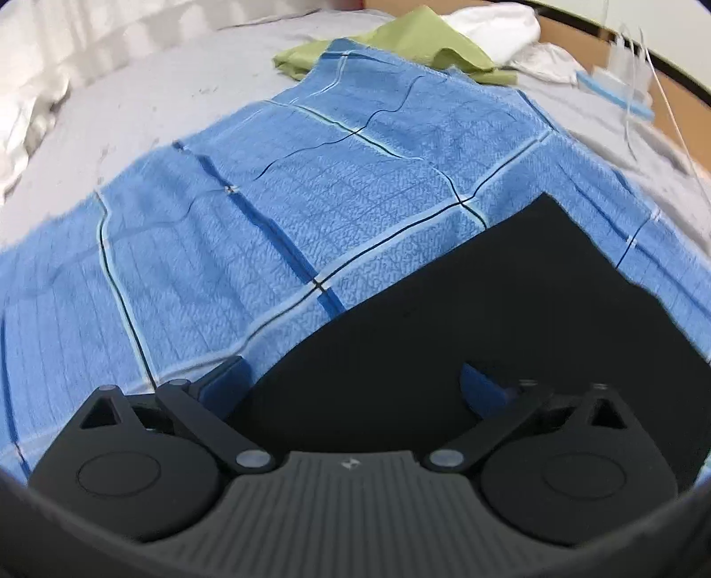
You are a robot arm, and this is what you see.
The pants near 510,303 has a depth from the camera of 5.7 inches.
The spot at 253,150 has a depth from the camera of 8.7 inches.
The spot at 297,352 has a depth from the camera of 5.0 inches.
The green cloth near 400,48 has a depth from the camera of 11.8 inches.
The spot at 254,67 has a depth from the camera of 16.7 inches.
